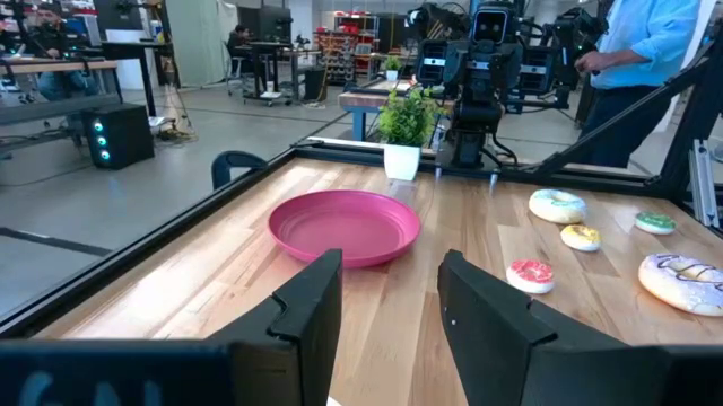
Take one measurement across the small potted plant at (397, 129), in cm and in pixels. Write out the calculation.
True size ≈ 9.0 cm
Edges: (380, 121), (424, 141)
Apparent size = √((424 - 380)² + (141 - 121)²) = 48 px
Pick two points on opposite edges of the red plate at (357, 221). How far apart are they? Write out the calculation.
True size ≈ 19.5 cm
Edges: (269, 228), (419, 228)
Apparent size = 419 - 269 = 150 px
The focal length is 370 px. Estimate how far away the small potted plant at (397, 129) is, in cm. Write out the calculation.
Depth = focal length · true size / apparent size = 370 · 9.0 / 48 = 69.4 cm
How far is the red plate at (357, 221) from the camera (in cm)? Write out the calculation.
Depth = focal length · true size / apparent size = 370 · 19.5 / 150 = 48.1 cm
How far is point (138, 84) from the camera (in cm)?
454.8
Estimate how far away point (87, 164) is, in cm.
348.8
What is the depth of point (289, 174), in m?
0.721
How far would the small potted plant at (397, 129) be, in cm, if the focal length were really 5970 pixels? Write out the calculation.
Depth = focal length · true size / apparent size = 5970 · 9.0 / 48 = 1119.4 cm
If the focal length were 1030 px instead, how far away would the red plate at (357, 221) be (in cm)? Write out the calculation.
Depth = focal length · true size / apparent size = 1030 · 19.5 / 150 = 133.9 cm
